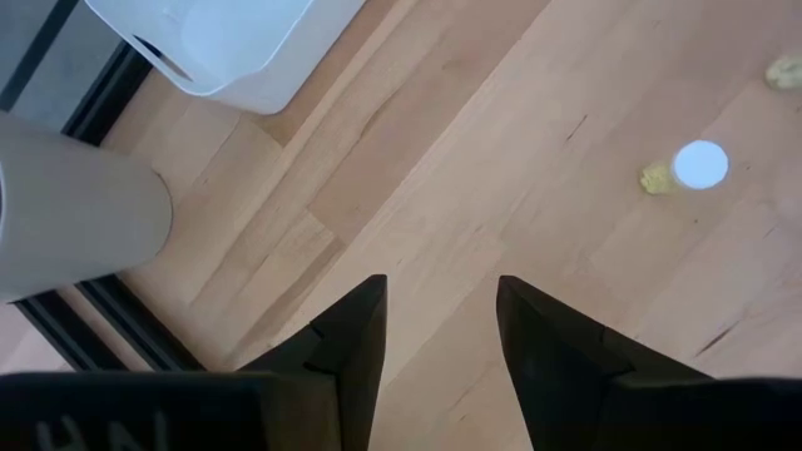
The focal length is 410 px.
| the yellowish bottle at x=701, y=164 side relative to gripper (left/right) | Right |
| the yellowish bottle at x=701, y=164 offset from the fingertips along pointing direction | 12.5 centimetres |
